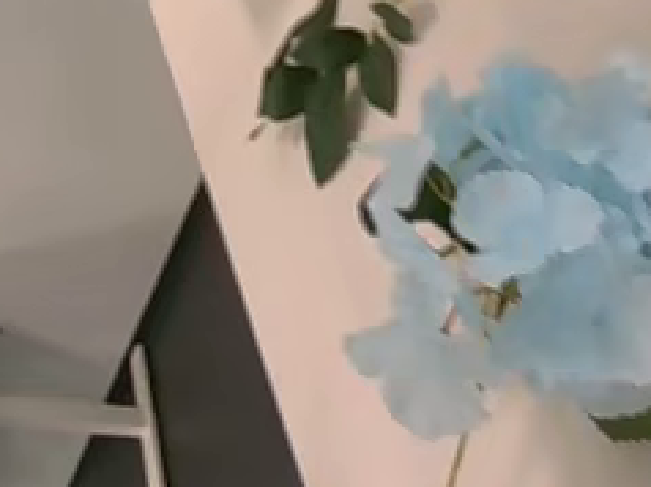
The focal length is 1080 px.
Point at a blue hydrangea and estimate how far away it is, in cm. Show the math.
Location: (589, 247)
Edge pixels: (552, 72), (552, 392)
Apparent span = 392 − 72 = 320 px
Real span ≈ 11.4 cm
Depth = focal length × real span / apparent span = 1080 × 11.4 / 320 = 38.5 cm
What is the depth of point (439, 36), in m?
0.576
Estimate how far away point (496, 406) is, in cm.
48.0
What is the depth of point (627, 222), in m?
0.362
